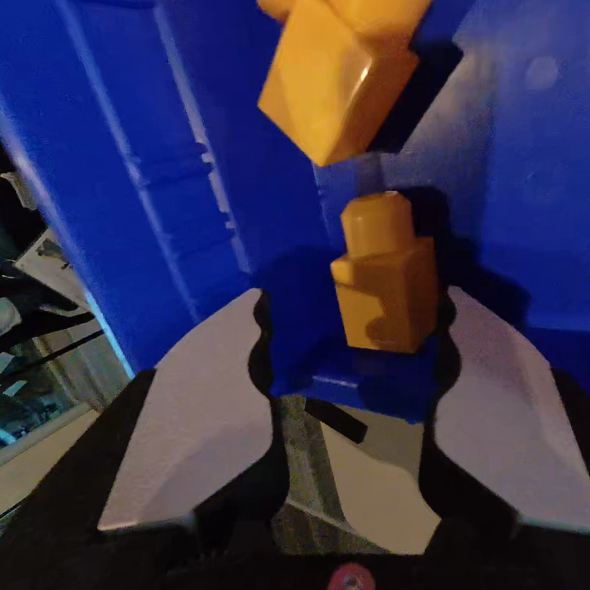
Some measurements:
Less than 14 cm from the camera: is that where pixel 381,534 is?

no

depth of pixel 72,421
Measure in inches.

It's about 137.5 in away.

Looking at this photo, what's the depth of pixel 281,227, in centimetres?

The depth is 16.9 cm.

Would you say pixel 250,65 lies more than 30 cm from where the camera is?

no

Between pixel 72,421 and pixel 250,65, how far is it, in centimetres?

Approximately 395.7 cm.

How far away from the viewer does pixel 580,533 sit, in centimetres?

It's roughly 5.1 cm from the lens.

